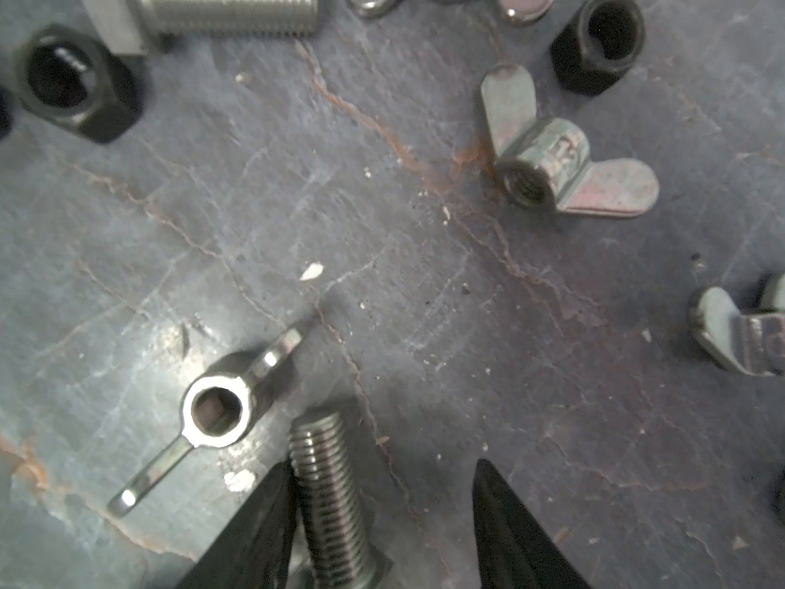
Which is nearer the gripper, the hex nut at (75, 83) or the silver threaded screw at (326, 471)?
(A) the silver threaded screw (B) the hex nut
Answer: A
